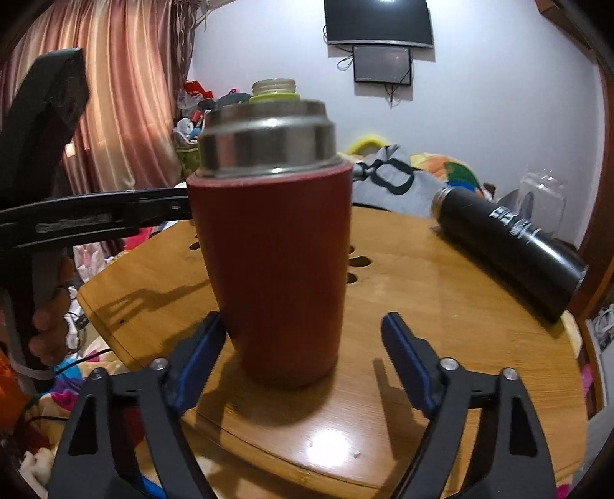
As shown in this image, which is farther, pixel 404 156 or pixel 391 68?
pixel 391 68

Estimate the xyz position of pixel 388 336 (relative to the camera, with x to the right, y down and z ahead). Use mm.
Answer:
(42, 38, 103)

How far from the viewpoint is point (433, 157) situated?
2.658 feet

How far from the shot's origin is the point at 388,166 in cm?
53.1

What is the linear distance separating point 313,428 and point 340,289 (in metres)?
0.072

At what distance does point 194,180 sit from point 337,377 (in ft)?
0.393

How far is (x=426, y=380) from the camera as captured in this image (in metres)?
0.064

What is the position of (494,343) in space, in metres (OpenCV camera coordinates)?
(0.142, 0.065, 0.122)

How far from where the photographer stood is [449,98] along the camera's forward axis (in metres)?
1.122

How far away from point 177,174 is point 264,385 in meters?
1.999

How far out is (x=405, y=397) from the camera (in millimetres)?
104

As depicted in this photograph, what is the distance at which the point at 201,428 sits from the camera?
92 mm

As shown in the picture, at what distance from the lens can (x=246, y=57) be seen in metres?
1.449

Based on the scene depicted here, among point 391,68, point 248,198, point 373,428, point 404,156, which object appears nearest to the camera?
point 248,198

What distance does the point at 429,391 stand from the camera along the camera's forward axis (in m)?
0.060

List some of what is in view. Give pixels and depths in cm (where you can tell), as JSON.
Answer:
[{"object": "black bottle", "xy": [510, 250]}, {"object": "wooden table", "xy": [441, 307], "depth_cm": 16.0}]

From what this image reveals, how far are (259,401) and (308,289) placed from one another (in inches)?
3.00

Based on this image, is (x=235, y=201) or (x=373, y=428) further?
(x=373, y=428)
